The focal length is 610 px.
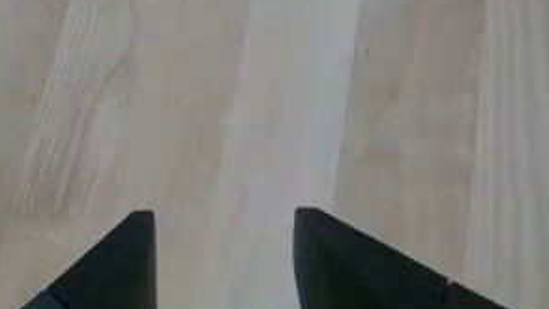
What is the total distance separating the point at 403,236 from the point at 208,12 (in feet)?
0.424

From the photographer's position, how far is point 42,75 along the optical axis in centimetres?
28.1

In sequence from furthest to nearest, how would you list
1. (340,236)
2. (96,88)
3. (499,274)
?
(96,88) > (499,274) > (340,236)

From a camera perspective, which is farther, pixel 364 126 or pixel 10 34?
pixel 10 34

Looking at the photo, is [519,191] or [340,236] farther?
[519,191]

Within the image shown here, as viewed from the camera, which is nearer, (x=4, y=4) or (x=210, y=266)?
(x=210, y=266)

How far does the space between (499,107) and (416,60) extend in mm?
35

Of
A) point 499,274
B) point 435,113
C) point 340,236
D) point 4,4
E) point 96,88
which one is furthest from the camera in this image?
point 4,4

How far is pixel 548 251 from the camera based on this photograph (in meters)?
0.226

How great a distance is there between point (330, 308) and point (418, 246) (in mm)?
147

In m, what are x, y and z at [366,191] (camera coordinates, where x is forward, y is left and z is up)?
(0.241, -0.033, -0.014)

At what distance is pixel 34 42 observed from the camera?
0.946 feet

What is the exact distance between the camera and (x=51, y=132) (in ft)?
0.888

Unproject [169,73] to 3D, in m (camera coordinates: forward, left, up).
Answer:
(0.270, 0.048, 0.036)

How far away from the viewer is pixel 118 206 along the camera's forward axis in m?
0.254

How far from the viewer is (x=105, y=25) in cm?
28.4

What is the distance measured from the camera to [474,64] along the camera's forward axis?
0.819 feet

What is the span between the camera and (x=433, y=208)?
235 mm

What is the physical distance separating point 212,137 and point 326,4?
0.076 meters

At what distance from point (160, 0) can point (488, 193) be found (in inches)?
6.42

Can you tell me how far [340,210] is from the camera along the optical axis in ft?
0.788

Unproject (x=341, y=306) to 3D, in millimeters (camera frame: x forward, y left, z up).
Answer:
(88, -9, -21)

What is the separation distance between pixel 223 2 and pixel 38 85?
9.8 cm
